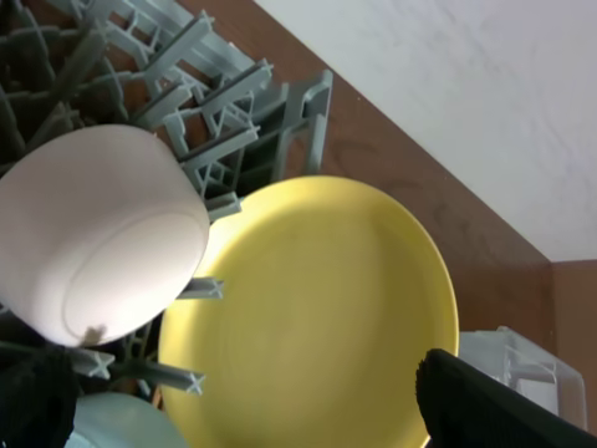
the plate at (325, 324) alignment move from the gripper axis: Right: 47 millimeters, down: 88 millimeters
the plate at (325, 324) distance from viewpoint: 242 millimeters
